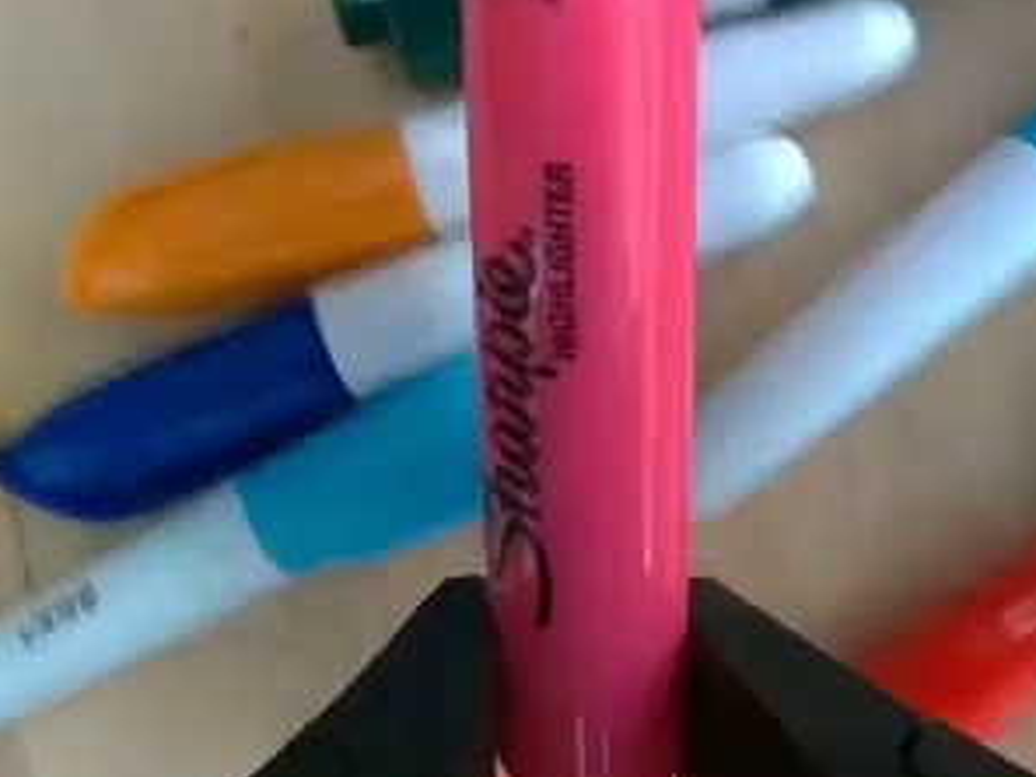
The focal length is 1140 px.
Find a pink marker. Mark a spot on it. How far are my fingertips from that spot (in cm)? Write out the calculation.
Where the fingertips would meet: at (605, 635), depth ≈ 10.9 cm
Pink marker: at (586, 348), depth ≈ 8.6 cm
Forward = object depth − fingertip depth = 8.6 − 10.9 = -2.3 cm
Right of the fingertips ≈ -0.4 cm
Down from the fingertips ≈ -2.5 cm
Distance = √(forward² + right² + down²) = √((-2.3)² + (-0.4)² + (-2.5)²) = 3.4 cm
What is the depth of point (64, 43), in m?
0.123
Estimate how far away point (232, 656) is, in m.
0.128
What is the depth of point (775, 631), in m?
0.091
